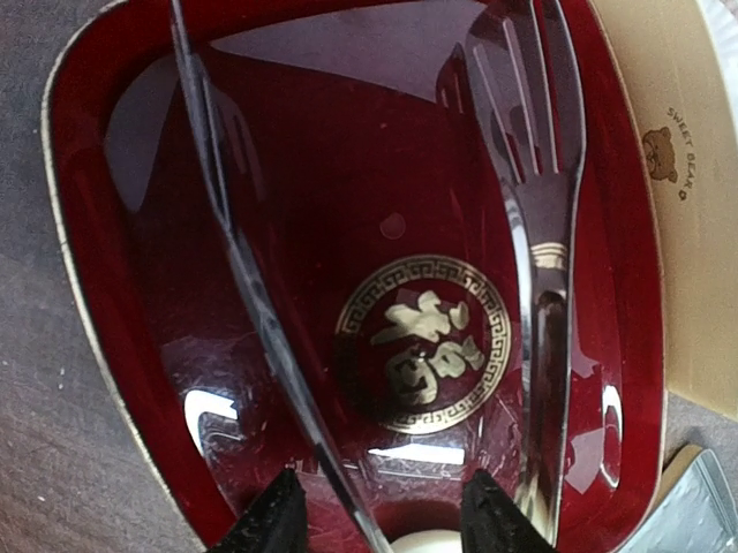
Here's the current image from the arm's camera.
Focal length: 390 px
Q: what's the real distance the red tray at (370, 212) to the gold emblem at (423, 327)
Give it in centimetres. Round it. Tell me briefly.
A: About 4 centimetres apart.
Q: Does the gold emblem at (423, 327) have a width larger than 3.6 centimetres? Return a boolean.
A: True
